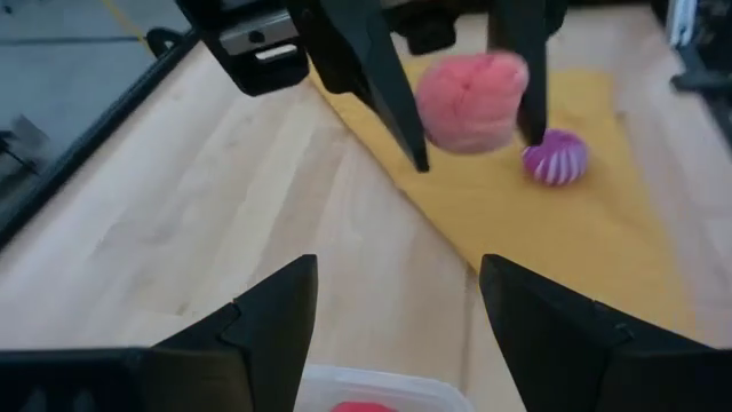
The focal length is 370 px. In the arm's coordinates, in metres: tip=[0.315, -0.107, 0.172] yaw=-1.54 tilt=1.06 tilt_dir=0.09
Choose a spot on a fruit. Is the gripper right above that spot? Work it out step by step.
Fruit: at (471, 101)
Spot straight below the gripper: (409, 392)
Error right in the picture ≈ 0.020 m
Error up in the picture ≈ 0.020 m
Picture right, in the arm's axes = (cos(yaw), sin(yaw)) = (cos(-1.54), sin(-1.54)) = (0.031, -1.000)
Picture up, in the arm's axes = (-sin(yaw), cos(yaw)) = (1.000, 0.031)
Move = error right × picture right + error up × picture up = 0.020 × (0.031, -1.000) + 0.020 × (1.000, 0.031) = (0.021, -0.019) m
Target = tip + move = (0.315, -0.107) + (0.021, -0.019) = (0.336, -0.126) m
Length of the move = √(0.021² + (-0.019)²) = 0.028 m
Lined up (within 0.02 m)? 0.028 ≥ 0.02, so no
